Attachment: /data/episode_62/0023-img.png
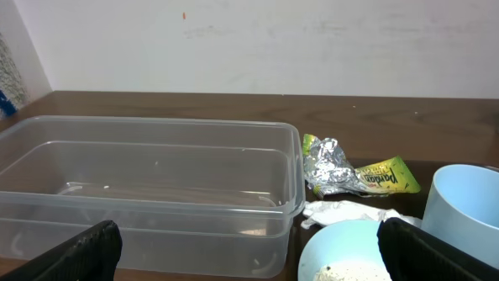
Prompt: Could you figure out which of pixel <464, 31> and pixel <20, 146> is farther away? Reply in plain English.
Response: Looks like pixel <464, 31>.

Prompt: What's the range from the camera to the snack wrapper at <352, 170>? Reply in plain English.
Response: Roughly 347 mm from the viewpoint.

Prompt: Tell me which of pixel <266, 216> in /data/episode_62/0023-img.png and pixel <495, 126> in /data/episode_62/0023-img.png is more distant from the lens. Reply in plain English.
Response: Probably pixel <495, 126> in /data/episode_62/0023-img.png.

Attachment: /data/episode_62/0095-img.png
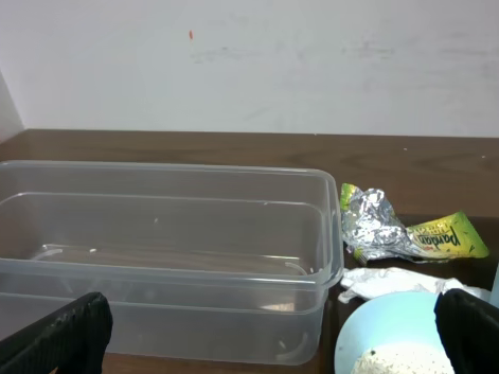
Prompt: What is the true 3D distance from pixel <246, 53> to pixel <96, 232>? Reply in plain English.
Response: approx 361 mm

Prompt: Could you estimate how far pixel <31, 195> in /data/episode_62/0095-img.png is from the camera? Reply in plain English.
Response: 362 mm, roughly.

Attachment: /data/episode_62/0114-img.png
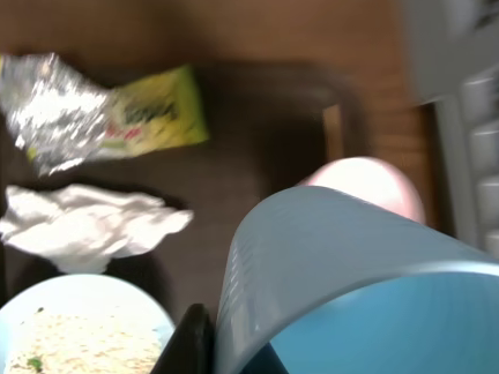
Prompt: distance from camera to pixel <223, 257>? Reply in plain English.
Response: Maybe 284 mm.

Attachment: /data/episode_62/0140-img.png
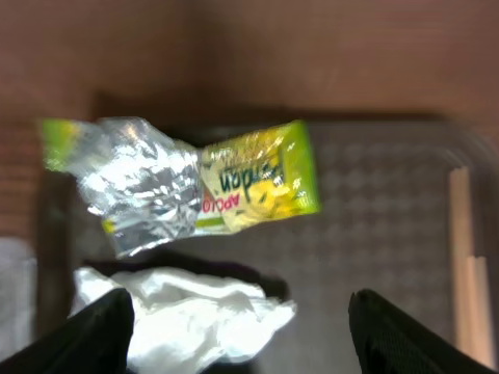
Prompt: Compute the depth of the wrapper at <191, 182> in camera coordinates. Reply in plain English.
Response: Estimated at 193 mm.

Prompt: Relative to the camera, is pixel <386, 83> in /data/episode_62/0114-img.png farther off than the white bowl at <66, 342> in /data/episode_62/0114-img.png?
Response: Yes

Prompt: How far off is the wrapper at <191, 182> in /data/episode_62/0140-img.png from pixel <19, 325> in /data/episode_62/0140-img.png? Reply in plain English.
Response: The distance is about 119 mm.

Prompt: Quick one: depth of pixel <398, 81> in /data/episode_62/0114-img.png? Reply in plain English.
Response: It's about 354 mm away.

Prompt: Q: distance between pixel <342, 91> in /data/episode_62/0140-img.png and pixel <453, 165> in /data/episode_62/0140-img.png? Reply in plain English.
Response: It comes to 97 mm.

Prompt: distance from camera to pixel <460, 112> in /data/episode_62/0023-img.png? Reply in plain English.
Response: 523 mm from the camera.

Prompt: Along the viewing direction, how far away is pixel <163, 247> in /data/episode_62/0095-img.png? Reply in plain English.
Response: Close to 367 mm.

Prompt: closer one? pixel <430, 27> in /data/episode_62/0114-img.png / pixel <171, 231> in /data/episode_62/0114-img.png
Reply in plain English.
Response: That would be pixel <171, 231> in /data/episode_62/0114-img.png.

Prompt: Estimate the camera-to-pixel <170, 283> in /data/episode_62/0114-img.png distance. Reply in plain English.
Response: Close to 270 mm.

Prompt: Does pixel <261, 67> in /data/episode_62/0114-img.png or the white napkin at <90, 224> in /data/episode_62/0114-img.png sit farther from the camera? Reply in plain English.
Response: Probably pixel <261, 67> in /data/episode_62/0114-img.png.

